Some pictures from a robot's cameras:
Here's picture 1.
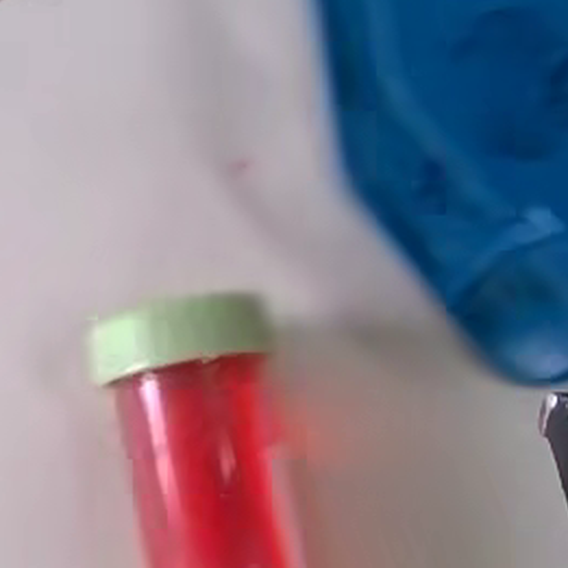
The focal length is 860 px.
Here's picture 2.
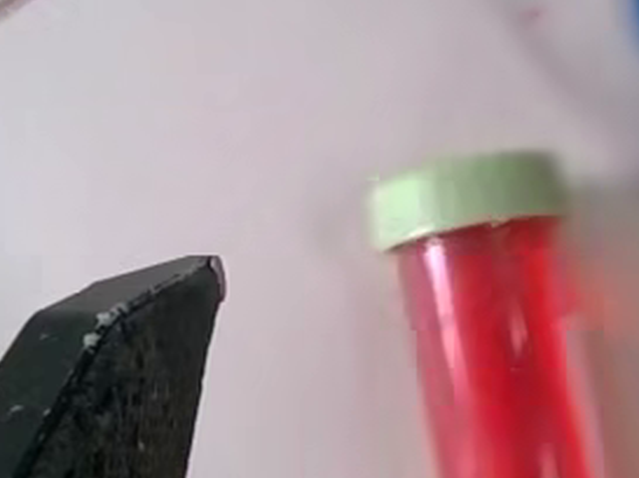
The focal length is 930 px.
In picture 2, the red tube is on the right.
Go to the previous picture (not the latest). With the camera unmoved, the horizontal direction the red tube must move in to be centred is right.
